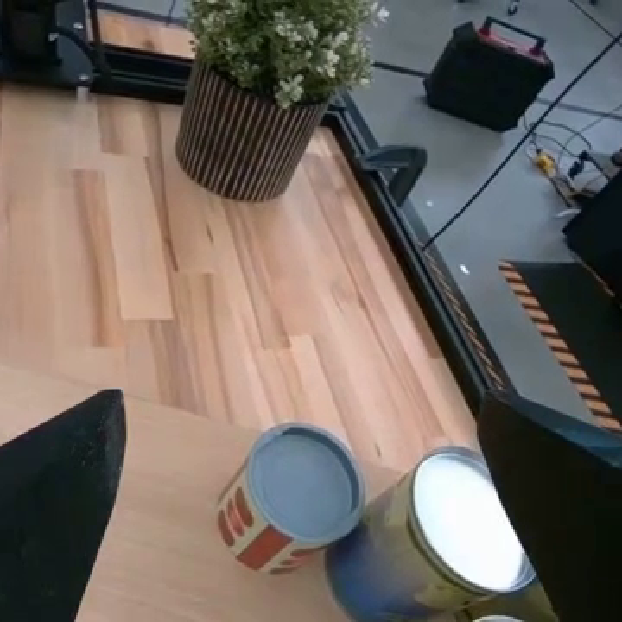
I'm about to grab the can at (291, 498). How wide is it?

About 0.057 metres across.

